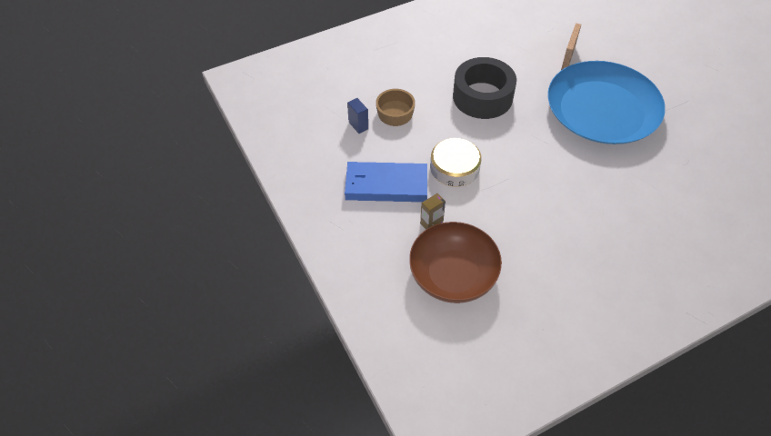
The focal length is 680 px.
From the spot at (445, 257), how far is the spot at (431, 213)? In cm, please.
around 7.3 cm

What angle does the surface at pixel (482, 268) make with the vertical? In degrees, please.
around 66°

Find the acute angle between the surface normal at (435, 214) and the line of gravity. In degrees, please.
around 90°

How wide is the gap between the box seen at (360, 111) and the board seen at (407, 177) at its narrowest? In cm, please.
around 8.0 cm

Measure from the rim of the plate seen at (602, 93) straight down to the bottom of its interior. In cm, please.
around 2.6 cm

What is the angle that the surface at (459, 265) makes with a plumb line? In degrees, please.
around 90°

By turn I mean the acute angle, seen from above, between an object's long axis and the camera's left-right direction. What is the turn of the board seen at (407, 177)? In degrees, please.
around 2°

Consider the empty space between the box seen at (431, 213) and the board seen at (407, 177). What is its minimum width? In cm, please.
around 2.8 cm

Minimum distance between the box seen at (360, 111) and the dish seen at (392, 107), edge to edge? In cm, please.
around 2.6 cm

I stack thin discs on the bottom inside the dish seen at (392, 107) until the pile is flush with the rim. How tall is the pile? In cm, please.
around 2.3 cm

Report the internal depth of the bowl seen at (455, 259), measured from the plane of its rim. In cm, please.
around 3.4 cm

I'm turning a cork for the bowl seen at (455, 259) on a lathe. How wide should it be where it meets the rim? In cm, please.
around 13.5 cm

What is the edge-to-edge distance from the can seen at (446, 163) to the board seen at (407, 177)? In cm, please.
around 0.5 cm

